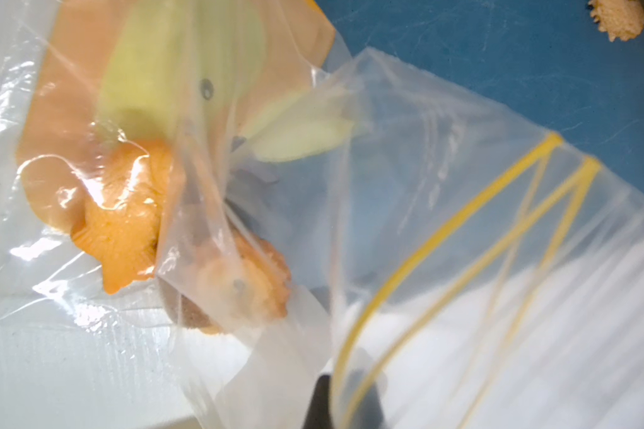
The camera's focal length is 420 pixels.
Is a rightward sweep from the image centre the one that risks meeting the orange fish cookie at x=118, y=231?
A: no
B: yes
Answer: A: no
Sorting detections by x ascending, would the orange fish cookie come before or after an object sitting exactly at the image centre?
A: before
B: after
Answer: A: before
